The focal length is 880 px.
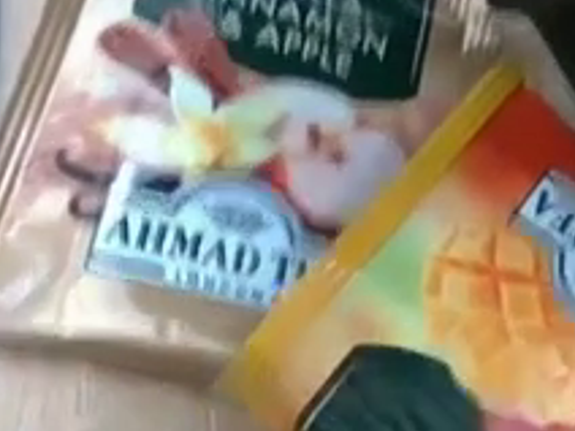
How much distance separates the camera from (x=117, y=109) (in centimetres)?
12.3

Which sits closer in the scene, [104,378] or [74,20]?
[104,378]

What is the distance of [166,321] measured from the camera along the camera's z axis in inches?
4.37

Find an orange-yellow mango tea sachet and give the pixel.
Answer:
[530,340]

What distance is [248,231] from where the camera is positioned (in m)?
0.12

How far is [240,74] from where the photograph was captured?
128 mm

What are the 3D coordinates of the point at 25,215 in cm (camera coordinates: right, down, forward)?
(-3.2, 0.0, 11.5)

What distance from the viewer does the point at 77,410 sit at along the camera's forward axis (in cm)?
10.7

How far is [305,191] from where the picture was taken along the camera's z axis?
4.80 inches

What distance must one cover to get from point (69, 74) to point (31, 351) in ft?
0.13

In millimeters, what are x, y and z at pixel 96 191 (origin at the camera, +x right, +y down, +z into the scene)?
(-24, -3, 117)

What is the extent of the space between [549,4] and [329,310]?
58 millimetres

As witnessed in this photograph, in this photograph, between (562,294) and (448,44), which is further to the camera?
(448,44)

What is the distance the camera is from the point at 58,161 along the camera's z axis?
0.389ft

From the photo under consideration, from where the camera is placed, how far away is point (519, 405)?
10.3 centimetres

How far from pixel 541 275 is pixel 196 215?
4.6 cm

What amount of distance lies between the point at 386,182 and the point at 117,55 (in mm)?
41
